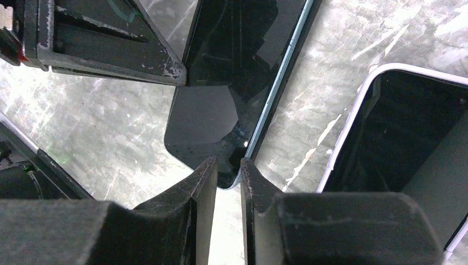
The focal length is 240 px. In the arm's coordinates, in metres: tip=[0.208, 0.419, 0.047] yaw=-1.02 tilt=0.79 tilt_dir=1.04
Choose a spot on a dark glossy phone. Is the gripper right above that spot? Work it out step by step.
Dark glossy phone: at (221, 127)
Where the gripper would land: (237, 156)
Gap right in the image ≈ -0.012 m
Gap up in the image ≈ 0.018 m
Image right, in the arm's axes = (cos(yaw), sin(yaw)) = (cos(-1.02), sin(-1.02)) = (0.523, -0.852)
Image up, in the arm's axes = (-sin(yaw), cos(yaw)) = (0.852, 0.523)
Move = gap right * image right + gap up * image up = -0.012 * (0.523, -0.852) + 0.018 * (0.852, 0.523) = (0.009, 0.020) m
Goal = tip + move = (0.208, 0.419) + (0.009, 0.020) = (0.217, 0.439) m
Length of the move = sqrt(0.009^2 + 0.020^2) = 0.022 m
Lined up (within 0.02 m)? 0.022 >= 0.02, so no
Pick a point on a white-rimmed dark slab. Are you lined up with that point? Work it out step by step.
White-rimmed dark slab: at (397, 133)
Where the gripper would land: (237, 156)
Gap right in the image ≈ 0.090 m
Gap up in the image ≈ 0.020 m
Image right, in the arm's axes = (cos(yaw), sin(yaw)) = (cos(-1.02), sin(-1.02)) = (0.523, -0.852)
Image up, in the arm's axes = (-sin(yaw), cos(yaw)) = (0.852, 0.523)
Move = gap right * image right + gap up * image up = 0.090 * (0.523, -0.852) + 0.020 * (0.852, 0.523) = (0.064, -0.066) m
Goal = tip + move = (0.208, 0.419) + (0.064, -0.066) = (0.272, 0.353) m
Length of the move = sqrt(0.064^2 + (-0.066)^2) = 0.092 m
Lined up (within 0.02 m)? 0.092 >= 0.02, so no
